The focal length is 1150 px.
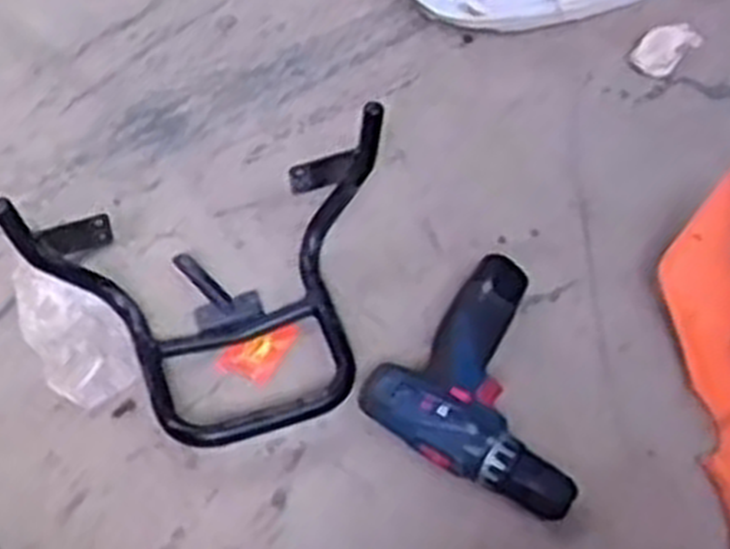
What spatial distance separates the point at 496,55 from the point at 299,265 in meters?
0.352

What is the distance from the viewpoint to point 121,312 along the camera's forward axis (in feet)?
3.340

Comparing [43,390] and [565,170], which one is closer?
[43,390]

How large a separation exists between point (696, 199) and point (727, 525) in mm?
341

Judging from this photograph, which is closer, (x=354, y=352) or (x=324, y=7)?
(x=354, y=352)

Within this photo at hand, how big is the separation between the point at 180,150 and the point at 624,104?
18.36 inches

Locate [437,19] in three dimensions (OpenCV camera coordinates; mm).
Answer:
(81, -284, 1269)

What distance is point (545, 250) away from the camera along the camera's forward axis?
1.068m

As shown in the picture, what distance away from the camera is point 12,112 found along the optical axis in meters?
1.185

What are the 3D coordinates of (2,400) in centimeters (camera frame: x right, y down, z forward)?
(-31.5, 10.9, 98.6)

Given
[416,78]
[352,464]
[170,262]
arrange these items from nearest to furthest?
[352,464], [170,262], [416,78]

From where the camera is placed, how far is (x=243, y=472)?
953mm

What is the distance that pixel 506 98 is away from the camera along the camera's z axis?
47.31 inches

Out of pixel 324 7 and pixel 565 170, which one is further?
pixel 324 7

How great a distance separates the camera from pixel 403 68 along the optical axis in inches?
47.99

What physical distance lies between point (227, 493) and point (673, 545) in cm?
34.4

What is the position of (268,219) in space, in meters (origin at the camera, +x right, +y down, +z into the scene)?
(-0.094, -0.054, 1.107)

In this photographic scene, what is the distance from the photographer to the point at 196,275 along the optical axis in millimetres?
1031

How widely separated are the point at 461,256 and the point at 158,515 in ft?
1.177

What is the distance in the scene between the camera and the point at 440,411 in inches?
36.56

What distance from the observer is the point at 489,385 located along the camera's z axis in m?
0.965

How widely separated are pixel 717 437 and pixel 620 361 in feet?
0.331

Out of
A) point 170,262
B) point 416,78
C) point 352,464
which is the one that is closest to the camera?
point 352,464
